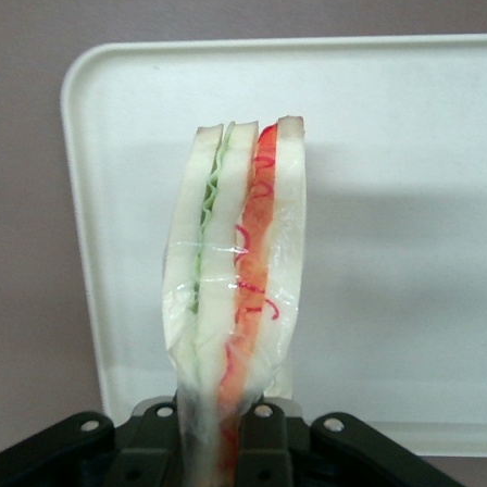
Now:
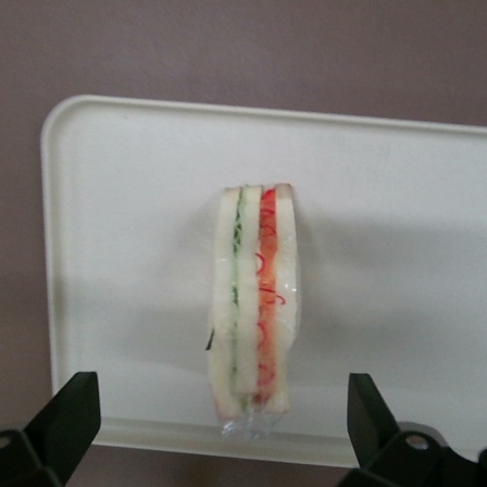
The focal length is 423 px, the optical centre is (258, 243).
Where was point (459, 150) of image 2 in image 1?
out of view
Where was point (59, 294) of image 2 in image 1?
[97, 283]
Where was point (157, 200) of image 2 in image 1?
hidden
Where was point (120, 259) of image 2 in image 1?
[163, 238]
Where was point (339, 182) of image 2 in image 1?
[418, 121]
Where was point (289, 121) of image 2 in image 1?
[353, 51]
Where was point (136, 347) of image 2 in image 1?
hidden
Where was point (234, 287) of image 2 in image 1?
moved
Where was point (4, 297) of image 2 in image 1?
[38, 292]
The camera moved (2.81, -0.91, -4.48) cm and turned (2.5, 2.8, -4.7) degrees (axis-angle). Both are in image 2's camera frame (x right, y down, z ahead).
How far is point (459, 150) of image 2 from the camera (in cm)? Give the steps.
Same point in image 1: out of view, so can't triangulate
Depth by eye ≈ 28.1 cm
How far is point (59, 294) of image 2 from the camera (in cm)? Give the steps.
Same point in image 1: (97, 283)
Lens distortion: small
Without the rotation = (97, 283) rotated by (-2.5, -2.8, 4.7) degrees = (68, 288)
Shift in x = 68 - 59 = 9 px, too small to triangulate
Depth by eye ≈ 31.6 cm
